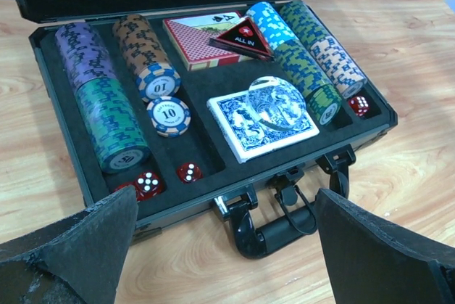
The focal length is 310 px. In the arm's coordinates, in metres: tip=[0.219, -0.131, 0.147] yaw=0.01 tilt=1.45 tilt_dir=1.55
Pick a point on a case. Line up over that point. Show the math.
Case: at (53, 1)
Spot straight below the gripper: (186, 263)
Gap right in the image ≈ -0.136 m
Gap up in the image ≈ 0.179 m
Image right, in the arm's axes = (cos(yaw), sin(yaw)) = (cos(0.01), sin(0.01)) = (1.000, 0.010)
Image up, in the arm's axes = (-sin(yaw), cos(yaw)) = (-0.010, 1.000)
Move = gap right × image right + gap up × image up = -0.136 × (1.000, 0.010) + 0.179 × (-0.010, 1.000) = (-0.138, 0.178) m
Goal = tip + move = (0.219, -0.131) + (-0.138, 0.178) = (0.081, 0.047) m
Length of the move = √((-0.138)² + 0.178²) = 0.225 m
Lined up to begin with (within 0.02 m)? 0.225 ≥ 0.02, so no
